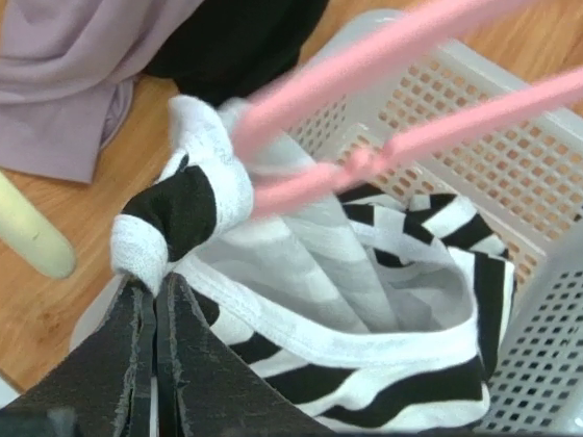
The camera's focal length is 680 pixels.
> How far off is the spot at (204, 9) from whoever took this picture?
44.1 centimetres
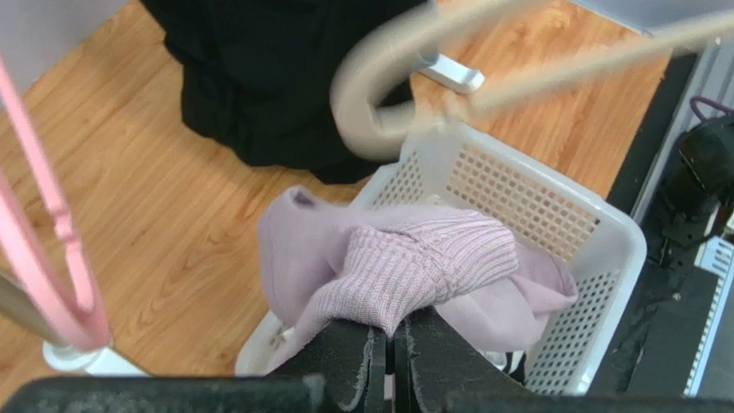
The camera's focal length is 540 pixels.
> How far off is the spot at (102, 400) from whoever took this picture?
3.3 centimetres
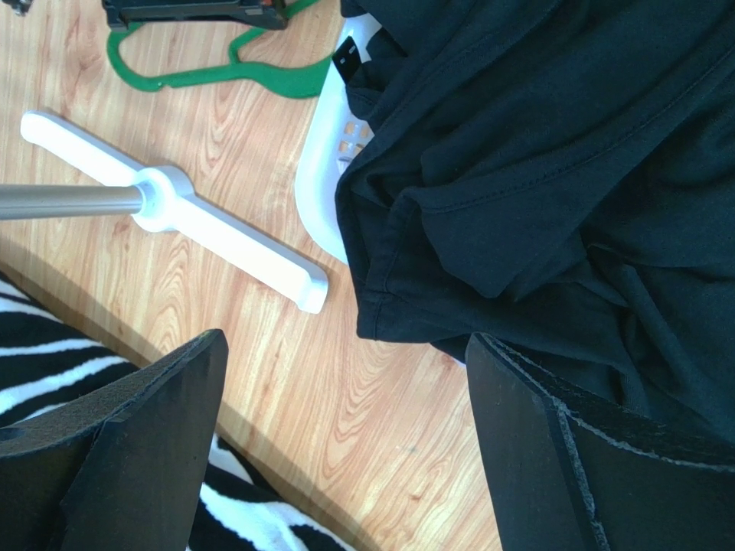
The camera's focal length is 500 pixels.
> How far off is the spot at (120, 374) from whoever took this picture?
46.7 centimetres
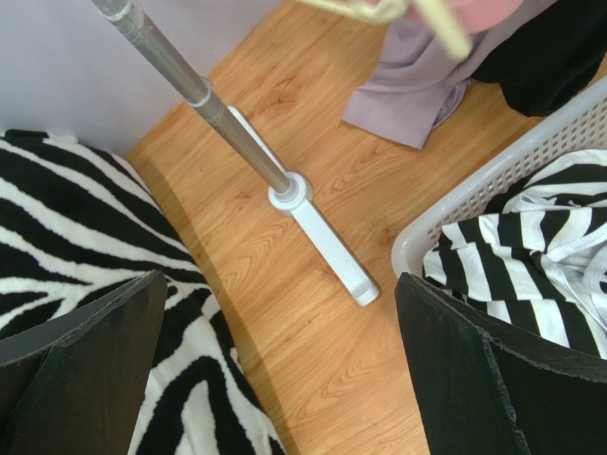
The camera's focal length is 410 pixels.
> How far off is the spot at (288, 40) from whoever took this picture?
66.5 centimetres
